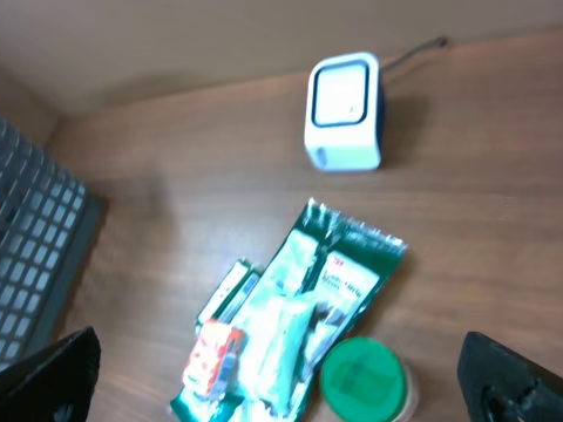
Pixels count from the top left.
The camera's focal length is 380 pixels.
how far left right up down to get on the green-lidded jar
[A] left 69 mm; up 176 mm
[B] right 69 mm; up 176 mm
[C] right 69 mm; down 176 mm
[D] left 69 mm; down 176 mm
C
How far should the end effector advance along its axis to be level with the green-lidded jar?
[A] 135 mm
[B] 235 mm
A
